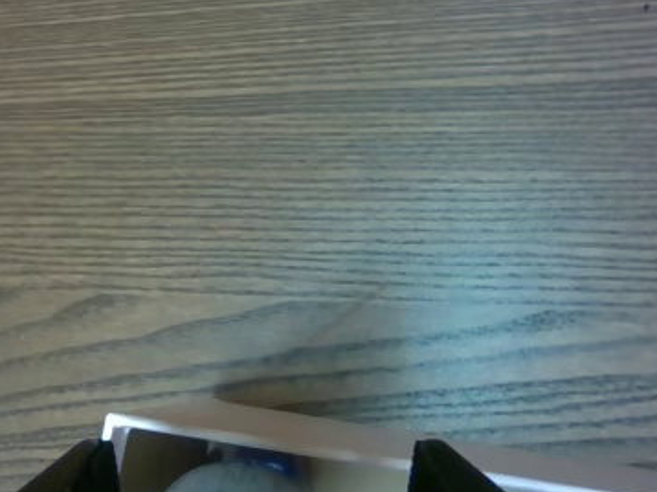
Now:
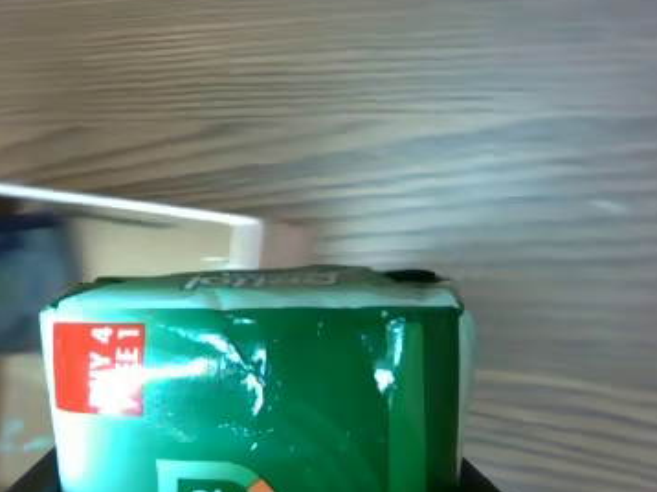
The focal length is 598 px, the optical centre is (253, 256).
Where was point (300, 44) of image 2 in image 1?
[646, 207]
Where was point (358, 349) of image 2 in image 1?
out of view
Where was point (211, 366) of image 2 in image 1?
out of view
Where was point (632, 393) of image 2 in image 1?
out of view
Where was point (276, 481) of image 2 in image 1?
out of view
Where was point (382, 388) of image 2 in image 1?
out of view
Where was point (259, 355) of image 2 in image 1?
out of view
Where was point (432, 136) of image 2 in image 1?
out of view
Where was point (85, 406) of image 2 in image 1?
moved
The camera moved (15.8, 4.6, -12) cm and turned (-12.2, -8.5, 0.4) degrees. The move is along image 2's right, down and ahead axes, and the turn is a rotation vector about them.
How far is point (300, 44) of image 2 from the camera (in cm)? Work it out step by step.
Same point in image 1: (646, 207)
Lens distortion: small
Corrected for the turn = (646, 207) rotated by (12.2, 8.5, -0.4) degrees = (810, 56)
Disparity in x = 810 - 300 = 510 px
Pixels from centre = 810 - 253 = 557 px
Depth = (focal length * move right - pixels from centre * move ahead) / disparity = (598 * 15.8 - 557 * (-12)) / 510 = (9448.4 - (-6684)) / 510 = 16132.4 / 510 = 31.6 cm
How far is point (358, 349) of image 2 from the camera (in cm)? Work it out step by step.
Same point in image 1: out of view, so can't triangulate
Estimated depth: about 6.8 cm
